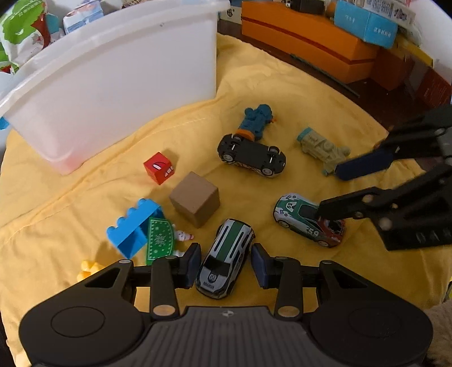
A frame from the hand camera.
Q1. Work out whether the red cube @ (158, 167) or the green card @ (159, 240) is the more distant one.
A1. red cube

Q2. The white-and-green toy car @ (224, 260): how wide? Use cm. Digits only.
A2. 2.8

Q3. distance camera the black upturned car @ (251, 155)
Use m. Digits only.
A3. 0.192

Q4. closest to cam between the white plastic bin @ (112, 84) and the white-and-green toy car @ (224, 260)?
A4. white-and-green toy car

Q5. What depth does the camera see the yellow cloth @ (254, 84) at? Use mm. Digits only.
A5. 260

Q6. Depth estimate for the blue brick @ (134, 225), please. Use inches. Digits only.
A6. 5.9

